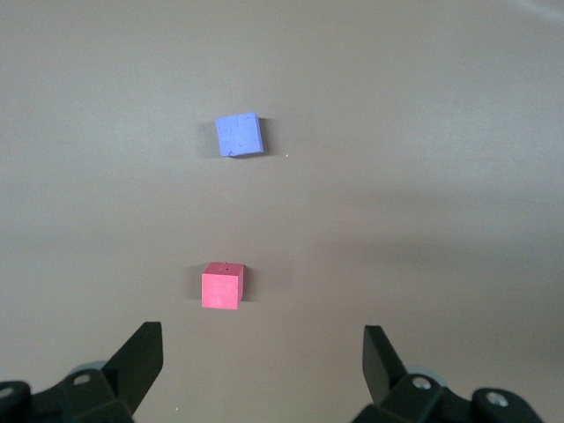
Does the purple-blue cube @ (x=240, y=129) need to move down or up in the image so that it reaches the red-pink cube @ (x=222, y=278)?
1) down
2) up
1)
Given a 99 mm finger opening, is the purple-blue cube @ (x=240, y=129) too wide?
1) No
2) Yes
1)
